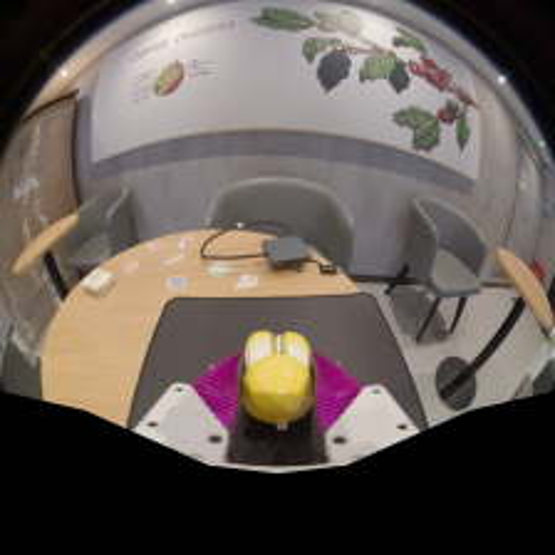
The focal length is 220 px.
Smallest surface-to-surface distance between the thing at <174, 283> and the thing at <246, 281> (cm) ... 8.5 centimetres
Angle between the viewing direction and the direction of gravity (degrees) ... 52°
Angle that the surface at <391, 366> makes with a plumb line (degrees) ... 89°
